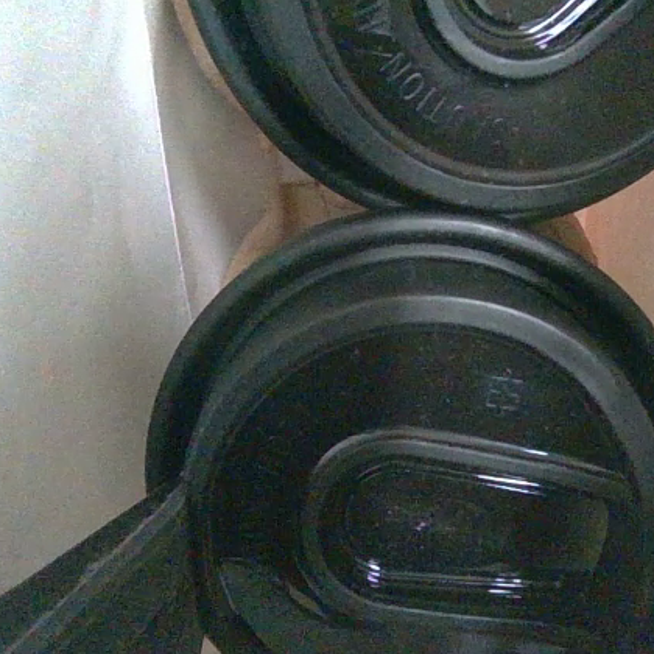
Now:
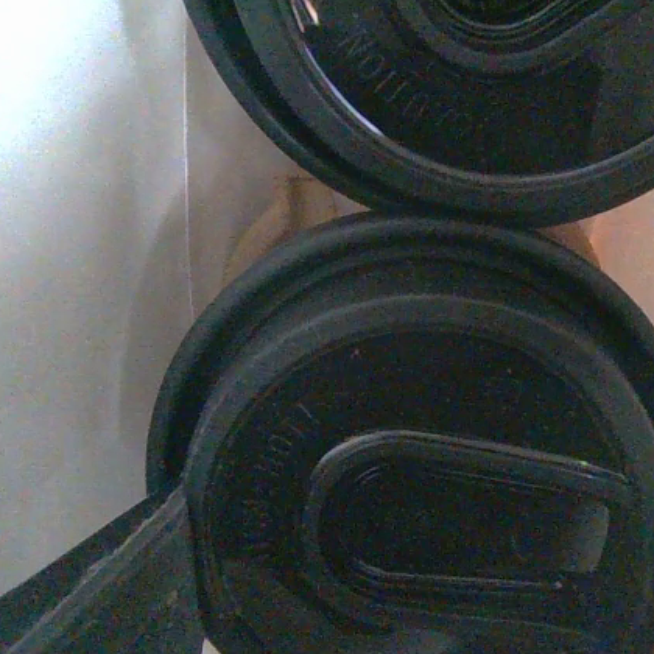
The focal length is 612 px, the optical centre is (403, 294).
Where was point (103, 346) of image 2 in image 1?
hidden
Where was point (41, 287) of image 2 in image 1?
[125, 332]
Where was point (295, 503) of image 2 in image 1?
moved
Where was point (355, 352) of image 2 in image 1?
moved
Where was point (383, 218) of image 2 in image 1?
moved
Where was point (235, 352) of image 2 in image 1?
on the gripper
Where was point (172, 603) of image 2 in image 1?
on the gripper
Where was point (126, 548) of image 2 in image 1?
on the gripper
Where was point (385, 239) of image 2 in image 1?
moved
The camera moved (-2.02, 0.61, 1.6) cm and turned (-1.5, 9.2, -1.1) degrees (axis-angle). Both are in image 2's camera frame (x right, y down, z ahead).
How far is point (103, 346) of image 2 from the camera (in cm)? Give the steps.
Same point in image 1: hidden, so can't triangulate
Depth by eye ≈ 15.1 cm
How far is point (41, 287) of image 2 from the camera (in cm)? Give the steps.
Same point in image 1: (125, 332)
Lens distortion: small
Corrected for the turn = (125, 332) rotated by (1.5, -9.2, 1.1) degrees = (-4, 312)
Shift in x = -4 - 41 = -45 px
Pixels from centre = -4 - 403 = -407 px
Depth = (focal length × move right - pixels from centre × move ahead) / shift = (612 × (-2.02) - (-407) × 1.6) / (-45) = (-1236.24 - (-651.2)) / (-45) = -585.04 / (-45) = 13.0 cm
